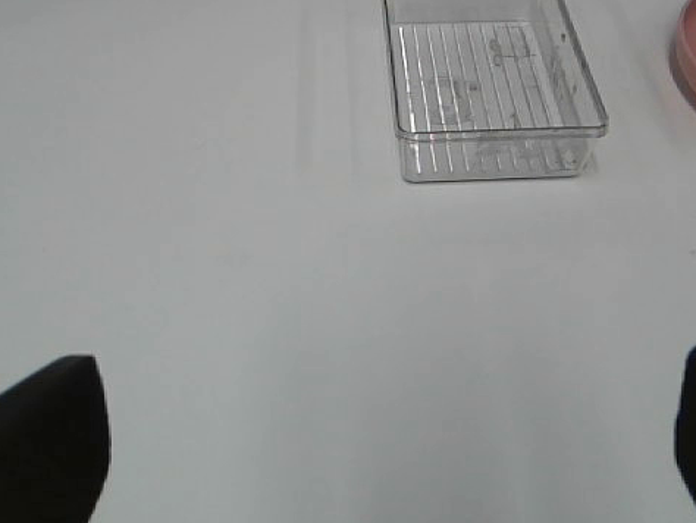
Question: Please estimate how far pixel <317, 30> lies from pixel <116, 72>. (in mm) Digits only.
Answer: 156

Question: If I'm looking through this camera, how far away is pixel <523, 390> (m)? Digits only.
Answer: 0.386

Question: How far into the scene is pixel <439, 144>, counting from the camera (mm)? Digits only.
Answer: 453

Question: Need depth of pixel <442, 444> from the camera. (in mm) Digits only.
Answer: 370

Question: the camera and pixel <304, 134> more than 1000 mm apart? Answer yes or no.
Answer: No

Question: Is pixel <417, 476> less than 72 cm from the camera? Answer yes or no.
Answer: Yes

